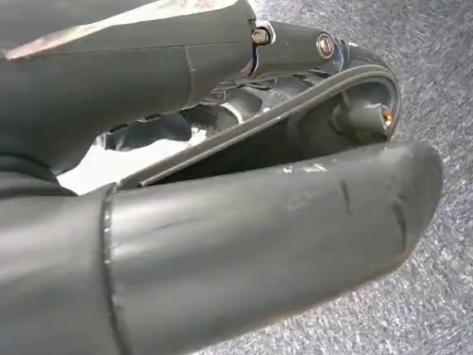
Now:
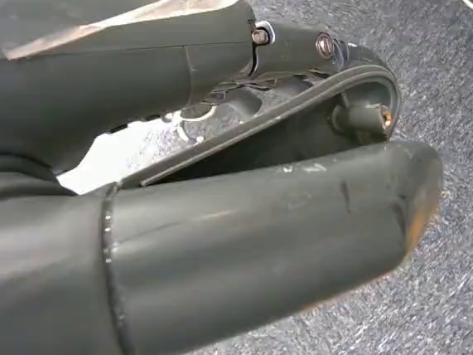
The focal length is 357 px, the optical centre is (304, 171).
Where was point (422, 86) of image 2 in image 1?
[457, 153]
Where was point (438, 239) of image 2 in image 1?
[453, 326]
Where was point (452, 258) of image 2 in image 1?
[466, 351]
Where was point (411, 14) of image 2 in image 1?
[455, 69]
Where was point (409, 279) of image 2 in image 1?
out of view
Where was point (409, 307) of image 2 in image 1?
out of view
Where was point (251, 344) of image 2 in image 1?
out of view
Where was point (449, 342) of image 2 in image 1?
out of view
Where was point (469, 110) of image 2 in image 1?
out of view
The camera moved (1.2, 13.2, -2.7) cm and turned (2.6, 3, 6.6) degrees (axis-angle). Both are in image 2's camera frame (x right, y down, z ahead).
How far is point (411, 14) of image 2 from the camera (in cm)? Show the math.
In image 1: (455, 69)
Lens distortion: small
With the camera's turn undone = (455, 69) rotated by (-2.6, -3, -6.6) degrees = (420, 73)
Disparity in y = 73 - 14 = 59 px
Pixels from centre = 73 - 171 = -98 px
Depth = (focal length · move down - pixels from centre · move ahead) / disparity = (357 · 13.2 - (-98) · (-2.7)) / 59 = (4712.4 - 264.6) / 59 = 4447.8 / 59 = 75.4 cm
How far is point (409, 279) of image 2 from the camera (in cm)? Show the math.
In image 1: out of view, so can't triangulate
Depth ≈ 59.4 cm
